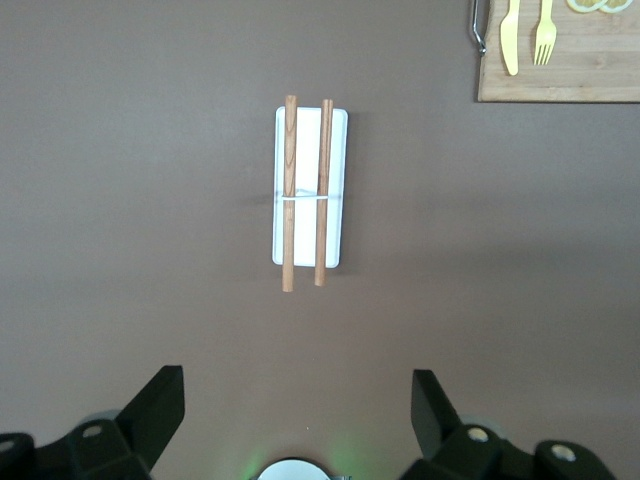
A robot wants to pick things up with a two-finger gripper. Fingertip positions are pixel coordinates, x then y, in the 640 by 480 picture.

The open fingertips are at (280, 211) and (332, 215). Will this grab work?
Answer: Yes

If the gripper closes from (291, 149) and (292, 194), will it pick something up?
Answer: No

